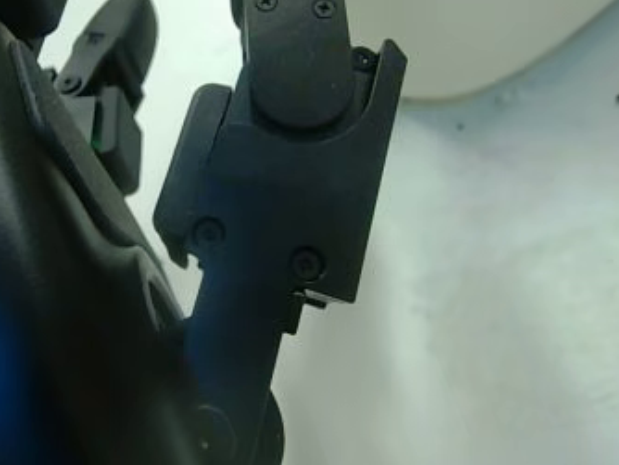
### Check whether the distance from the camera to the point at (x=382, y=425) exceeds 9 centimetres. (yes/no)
Yes.

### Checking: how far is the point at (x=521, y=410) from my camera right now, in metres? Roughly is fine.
0.15

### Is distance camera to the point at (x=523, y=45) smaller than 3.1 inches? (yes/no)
No.

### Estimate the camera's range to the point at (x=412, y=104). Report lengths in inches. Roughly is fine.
8

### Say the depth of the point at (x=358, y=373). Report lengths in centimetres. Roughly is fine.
17

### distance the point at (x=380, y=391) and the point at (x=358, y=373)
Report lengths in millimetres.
8

